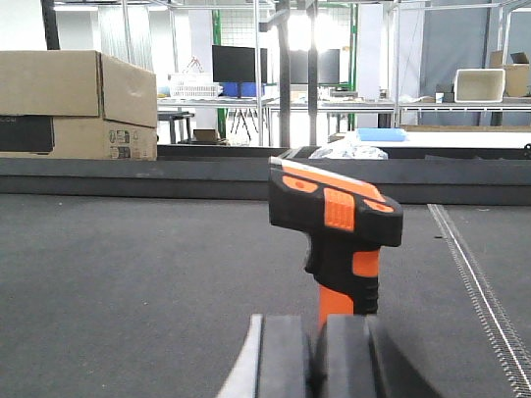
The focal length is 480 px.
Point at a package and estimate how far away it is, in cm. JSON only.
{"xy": [71, 103], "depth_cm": 100.2}
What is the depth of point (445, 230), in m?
0.782
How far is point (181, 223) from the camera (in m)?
0.840
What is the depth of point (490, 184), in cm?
93.1
